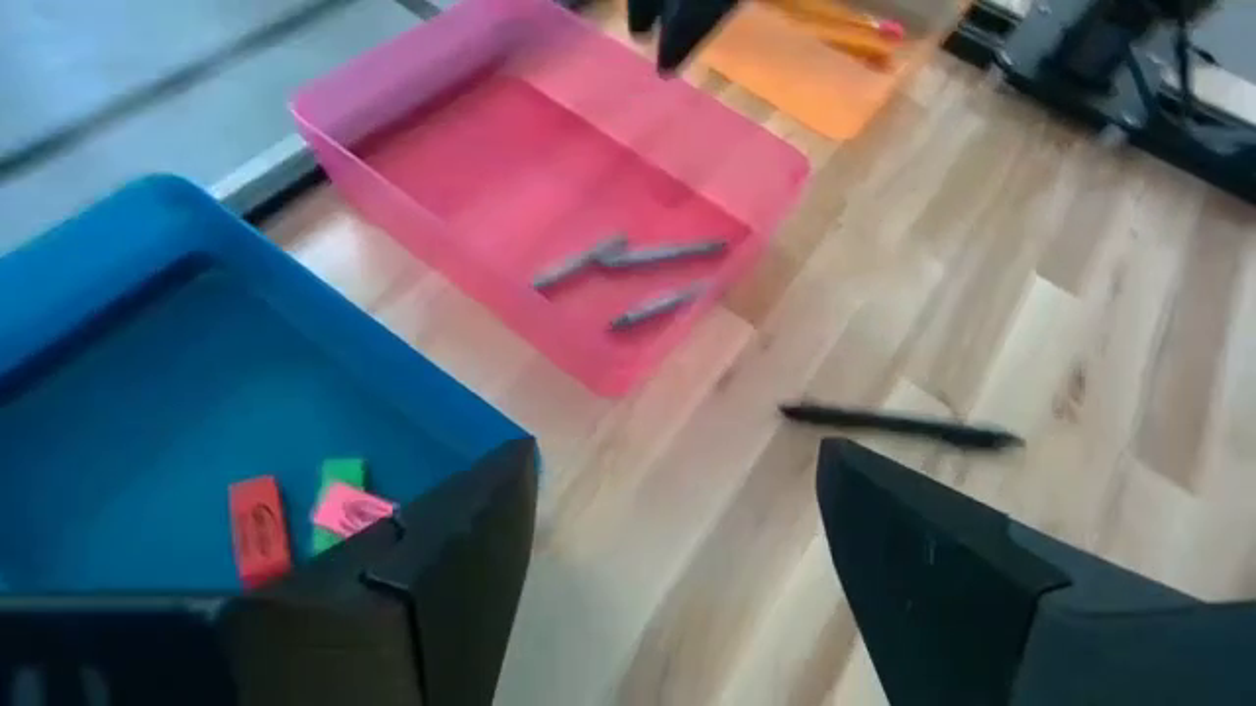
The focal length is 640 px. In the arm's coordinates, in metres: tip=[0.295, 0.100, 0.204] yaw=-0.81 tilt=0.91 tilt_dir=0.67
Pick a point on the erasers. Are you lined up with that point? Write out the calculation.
Erasers: at (352, 510)
Spot straight below the gripper: (602, 649)
Error right in the image ~ -0.119 m
Error up in the image ~ 0.056 m
Image right, in the arm's axes = (cos(yaw), sin(yaw)) = (cos(-0.81), sin(-0.81)) = (0.689, -0.724)
Image up, in the arm's axes = (-sin(yaw), cos(yaw)) = (0.724, 0.689)
Move = error right * image right + error up * image up = -0.119 * (0.689, -0.724) + 0.056 * (0.724, 0.689) = (-0.041, 0.125) m
New position = tip + move = (0.295, 0.100) + (-0.041, 0.125) = (0.254, 0.225) m
Length of the move = sqrt((-0.041)**2 + 0.125**2) = 0.132 m
Lined up (within 0.02 m)? 0.132 >= 0.02, so no
